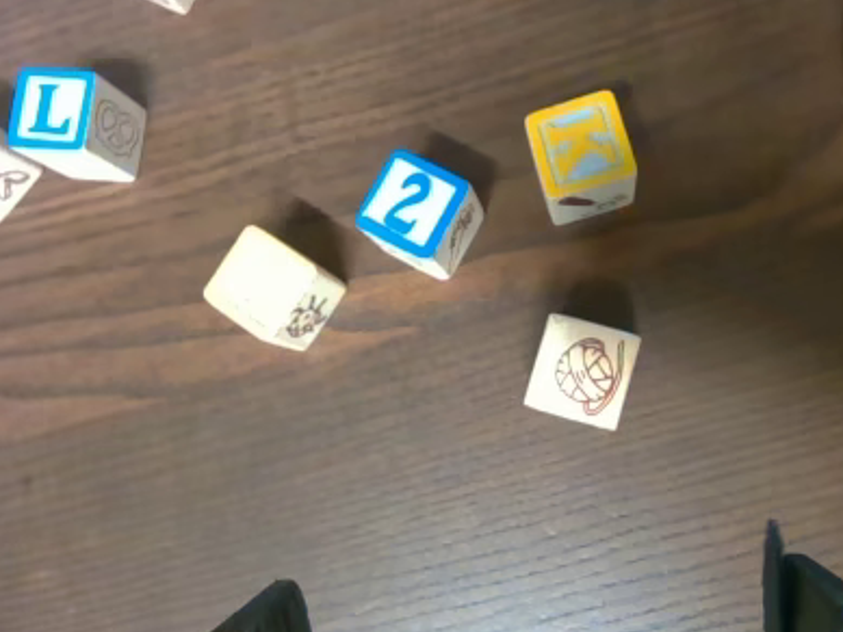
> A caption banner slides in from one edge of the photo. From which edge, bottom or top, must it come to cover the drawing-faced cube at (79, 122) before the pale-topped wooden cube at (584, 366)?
top
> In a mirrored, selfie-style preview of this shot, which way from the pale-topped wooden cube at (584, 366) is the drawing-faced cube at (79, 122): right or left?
right
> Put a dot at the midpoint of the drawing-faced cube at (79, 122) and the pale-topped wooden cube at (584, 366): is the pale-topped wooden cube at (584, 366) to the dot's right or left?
right
